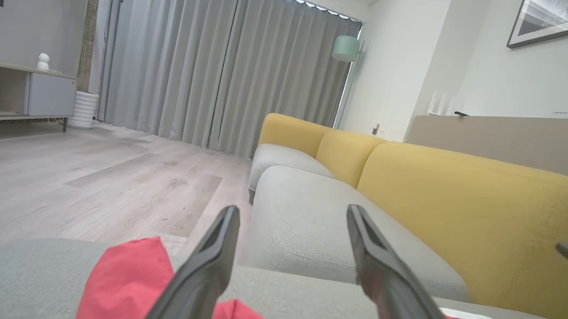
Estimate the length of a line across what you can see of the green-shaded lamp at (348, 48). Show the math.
Physical size ≈ 29.4 cm
Opposite edges: (334, 46), (360, 51)
Apparent size = sqrt((360 - 334)^2 + (51 - 46)^2) = 26 px
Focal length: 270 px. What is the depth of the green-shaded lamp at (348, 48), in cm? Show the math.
Depth = focal length * physical size / apparent size = 270 * 29.4 / 26 = 305.3 cm
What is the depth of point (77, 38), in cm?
262.7
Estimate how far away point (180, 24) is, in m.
3.15
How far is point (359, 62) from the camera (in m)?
3.23
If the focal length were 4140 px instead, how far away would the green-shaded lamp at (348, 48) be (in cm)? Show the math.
Depth = focal length * physical size / apparent size = 4140 * 29.4 / 26 = 4681.4 cm
